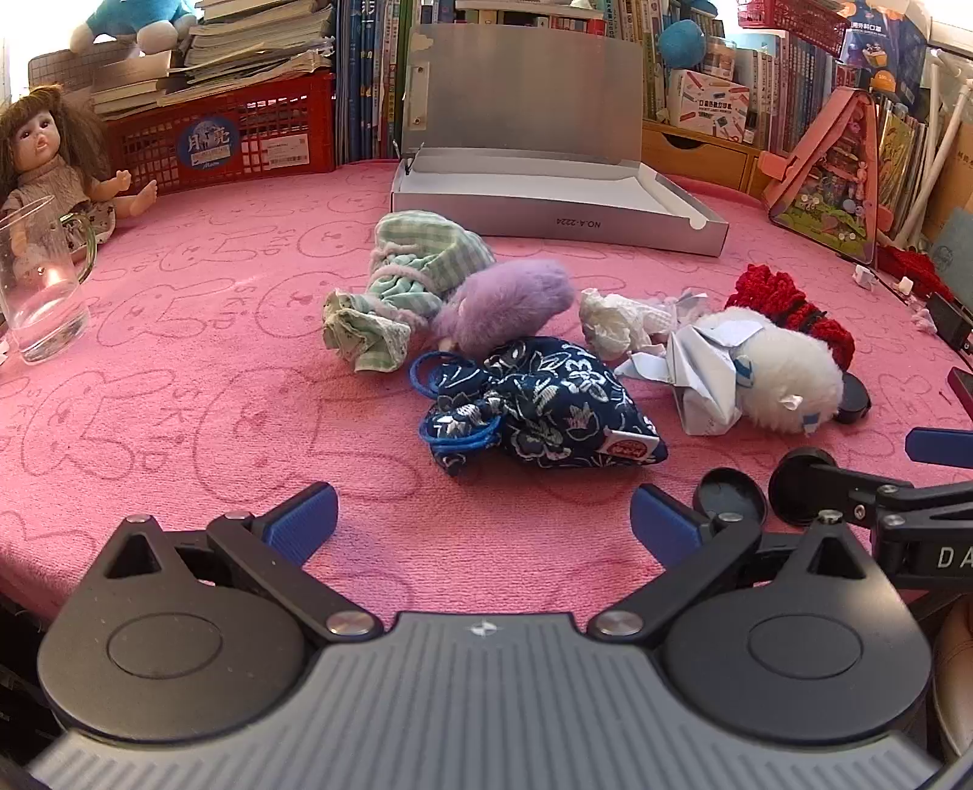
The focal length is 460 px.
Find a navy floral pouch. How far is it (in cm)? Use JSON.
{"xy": [545, 401], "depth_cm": 15.9}
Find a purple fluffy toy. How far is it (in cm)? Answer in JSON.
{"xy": [505, 302], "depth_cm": 17.4}
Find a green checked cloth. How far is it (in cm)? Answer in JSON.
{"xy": [424, 256], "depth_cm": 22.3}
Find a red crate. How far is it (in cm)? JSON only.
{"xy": [275, 127], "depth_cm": 48.5}
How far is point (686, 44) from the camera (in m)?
0.46
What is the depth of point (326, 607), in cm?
6.3
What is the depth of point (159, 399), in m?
0.18
